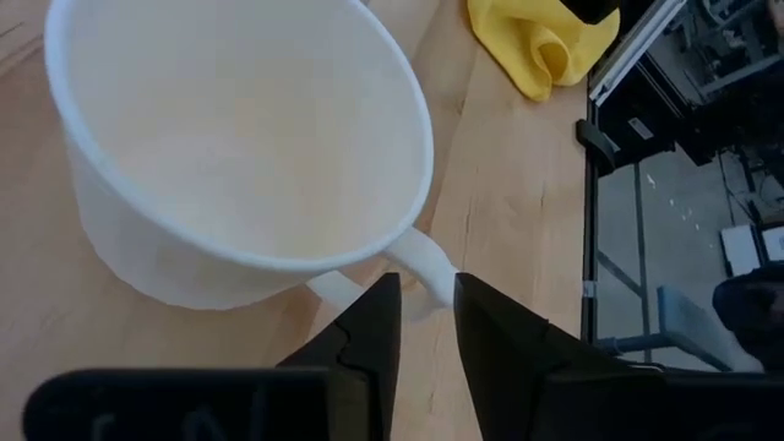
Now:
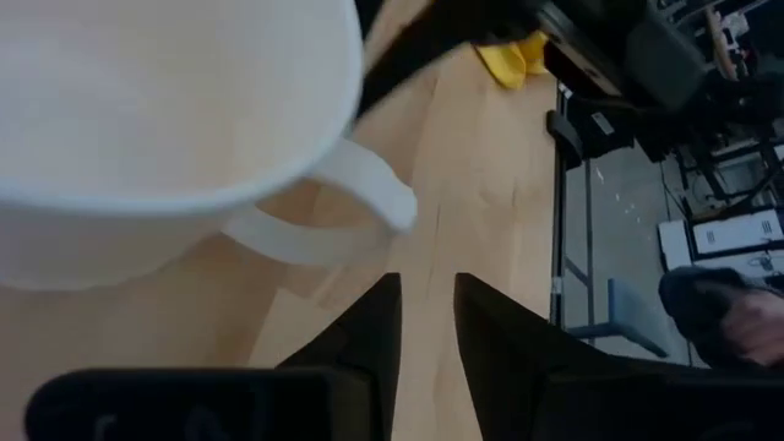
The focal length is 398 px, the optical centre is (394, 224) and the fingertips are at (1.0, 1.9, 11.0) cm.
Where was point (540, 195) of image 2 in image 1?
[569, 203]
